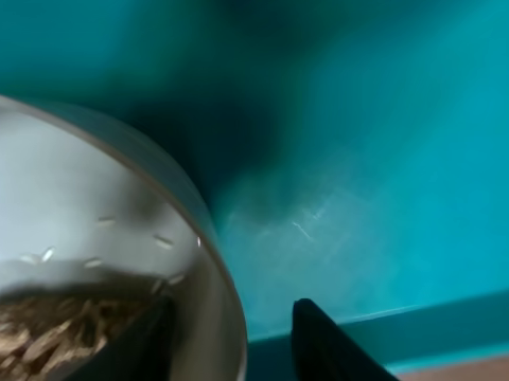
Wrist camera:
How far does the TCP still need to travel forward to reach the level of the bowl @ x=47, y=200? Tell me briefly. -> That'd be 0.031 meters.
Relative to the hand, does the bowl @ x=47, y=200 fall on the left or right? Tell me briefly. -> The answer is left.
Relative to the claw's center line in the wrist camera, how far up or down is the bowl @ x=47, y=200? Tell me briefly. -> It's 0.019 meters up.
